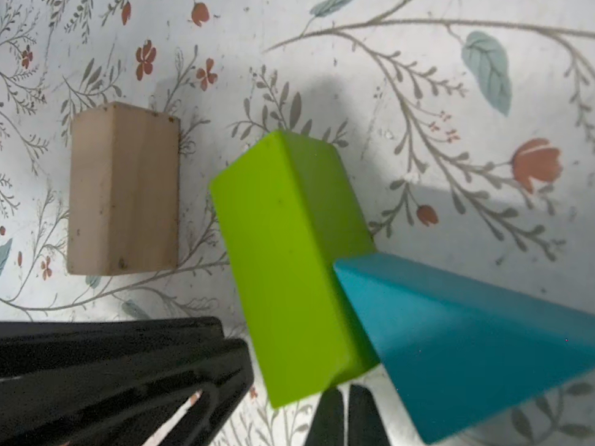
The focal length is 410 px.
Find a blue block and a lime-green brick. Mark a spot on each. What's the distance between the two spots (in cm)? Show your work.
Blue block: at (475, 346), depth ≈ 7.8 cm
Lime-green brick: at (284, 198), depth ≈ 10.5 cm
Difference in the image plane ≈ 4.8 cm
Depth difference = 10.5 - 7.8 = 2.7 cm
Total distance = √(difference in the image plane² + depth difference²) = √(4.8² + 2.7²) = 5.5 cm
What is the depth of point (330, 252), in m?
0.101
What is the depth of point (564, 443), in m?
0.095
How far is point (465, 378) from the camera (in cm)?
7.9
